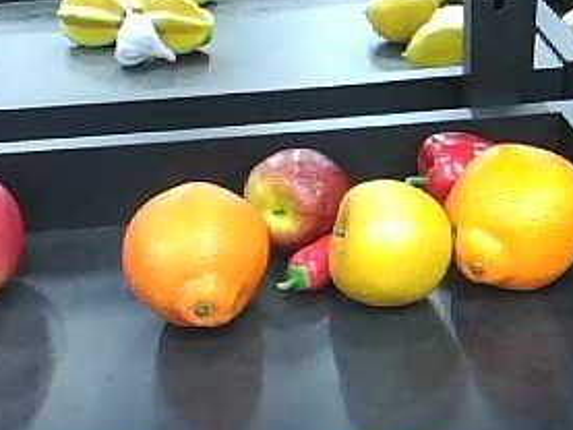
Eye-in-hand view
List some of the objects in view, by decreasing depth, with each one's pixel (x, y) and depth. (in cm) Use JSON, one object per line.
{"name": "red chili pepper", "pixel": [454, 143], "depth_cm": 75.8}
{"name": "red apple", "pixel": [298, 191], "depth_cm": 72.4}
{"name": "red chili pepper", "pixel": [309, 269], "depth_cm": 69.8}
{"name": "orange fruit", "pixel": [195, 253], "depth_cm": 63.8}

